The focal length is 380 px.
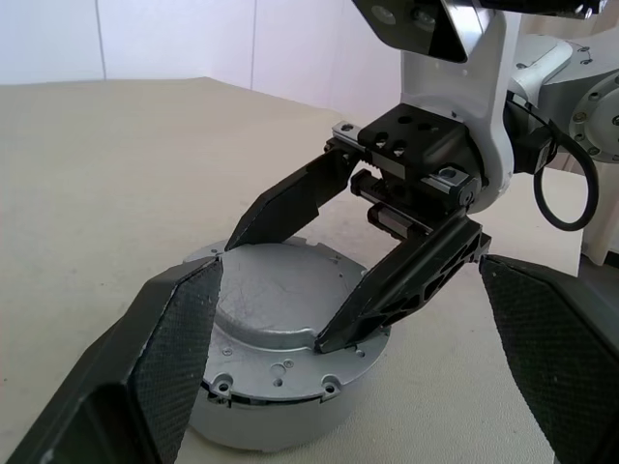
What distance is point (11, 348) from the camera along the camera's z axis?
167mm

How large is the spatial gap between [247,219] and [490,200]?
112mm

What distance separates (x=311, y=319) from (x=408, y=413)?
69 mm

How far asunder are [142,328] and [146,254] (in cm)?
19.3

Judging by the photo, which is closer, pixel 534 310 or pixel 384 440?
pixel 534 310

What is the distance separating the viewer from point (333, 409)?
13.3cm

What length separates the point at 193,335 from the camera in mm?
82

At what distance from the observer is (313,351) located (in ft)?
0.436

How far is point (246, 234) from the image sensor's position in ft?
0.555

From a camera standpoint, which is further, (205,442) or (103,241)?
(103,241)

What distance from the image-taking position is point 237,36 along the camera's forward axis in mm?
815

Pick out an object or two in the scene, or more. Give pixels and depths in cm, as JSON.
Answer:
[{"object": "motor housing", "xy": [215, 388], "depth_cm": 11.8}]

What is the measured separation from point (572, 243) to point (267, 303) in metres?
0.314

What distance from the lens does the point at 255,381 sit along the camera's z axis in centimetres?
12.1

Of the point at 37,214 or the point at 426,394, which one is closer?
the point at 426,394

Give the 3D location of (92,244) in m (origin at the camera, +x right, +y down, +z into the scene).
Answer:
(-0.141, 0.007, 0.243)

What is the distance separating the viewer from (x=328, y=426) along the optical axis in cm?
14.3

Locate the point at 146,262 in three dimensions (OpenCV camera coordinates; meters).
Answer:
(-0.102, 0.018, 0.234)
